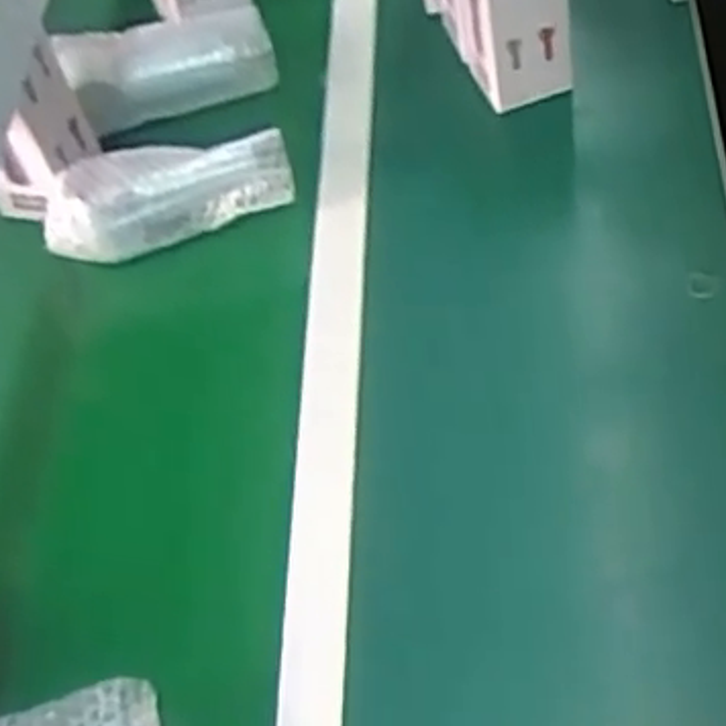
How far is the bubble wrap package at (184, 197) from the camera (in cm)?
94.0
